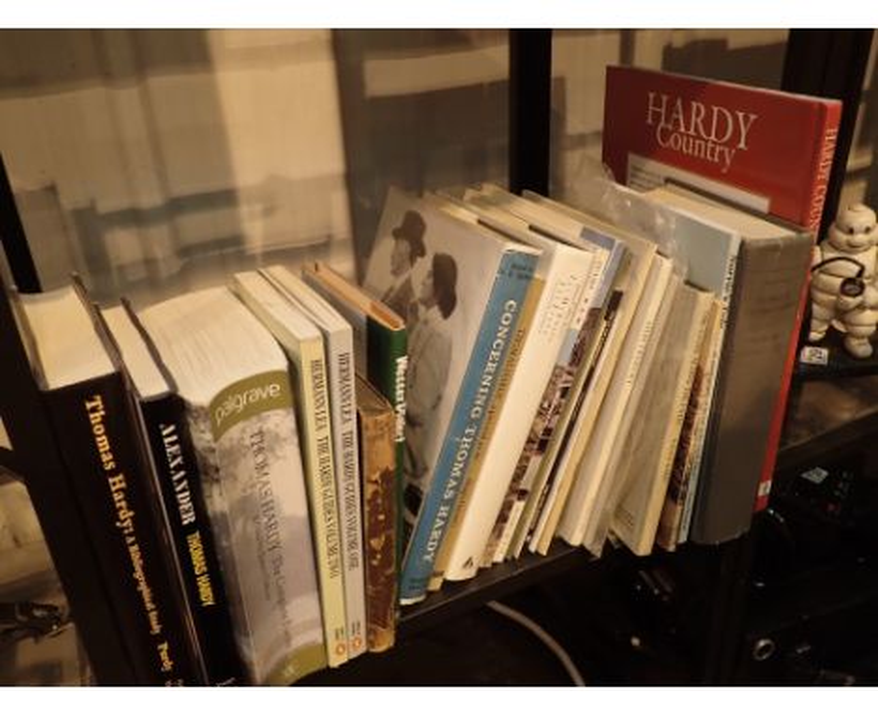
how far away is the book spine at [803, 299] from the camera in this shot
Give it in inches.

29.9 inches.

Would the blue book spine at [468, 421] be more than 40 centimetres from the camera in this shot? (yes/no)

Yes.

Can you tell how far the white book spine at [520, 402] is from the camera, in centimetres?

73.2 centimetres.

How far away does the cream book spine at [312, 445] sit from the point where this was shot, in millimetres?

682 millimetres.

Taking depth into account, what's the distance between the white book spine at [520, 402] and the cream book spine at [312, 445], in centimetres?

13.2 centimetres.

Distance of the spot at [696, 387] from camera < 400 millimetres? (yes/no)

No.

